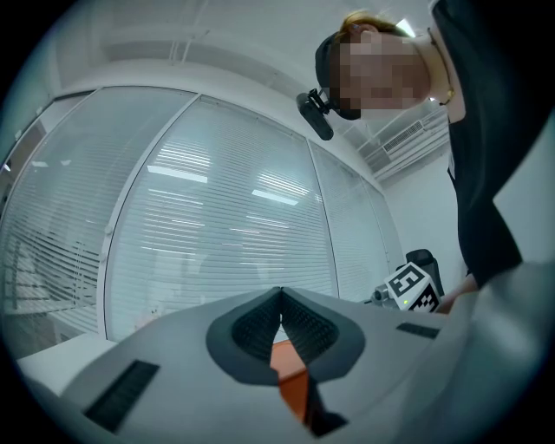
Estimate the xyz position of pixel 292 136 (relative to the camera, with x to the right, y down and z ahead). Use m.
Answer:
(0.140, -0.801, 1.094)

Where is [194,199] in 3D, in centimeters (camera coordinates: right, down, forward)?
(-34.3, -9.1, 48.5)

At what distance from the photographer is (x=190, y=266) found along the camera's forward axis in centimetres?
40.0

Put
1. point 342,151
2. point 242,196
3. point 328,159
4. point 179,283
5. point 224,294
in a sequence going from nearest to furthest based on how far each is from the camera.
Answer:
point 179,283, point 224,294, point 242,196, point 328,159, point 342,151

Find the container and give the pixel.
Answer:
(292,385)

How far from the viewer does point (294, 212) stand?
74.2cm

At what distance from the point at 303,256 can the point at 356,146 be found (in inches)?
106.68

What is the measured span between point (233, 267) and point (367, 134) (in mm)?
2939

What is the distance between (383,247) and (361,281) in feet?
2.53

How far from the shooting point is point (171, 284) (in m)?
0.34

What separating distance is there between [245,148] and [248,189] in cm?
31.0

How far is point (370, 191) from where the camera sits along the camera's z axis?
1718mm

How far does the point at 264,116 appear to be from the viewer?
3.120 ft

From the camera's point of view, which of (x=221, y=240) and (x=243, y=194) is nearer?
(x=221, y=240)

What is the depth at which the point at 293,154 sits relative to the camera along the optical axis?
964 mm

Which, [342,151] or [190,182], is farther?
[342,151]

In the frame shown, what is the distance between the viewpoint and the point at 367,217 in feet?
4.17

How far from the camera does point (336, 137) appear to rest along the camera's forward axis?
181.1 centimetres
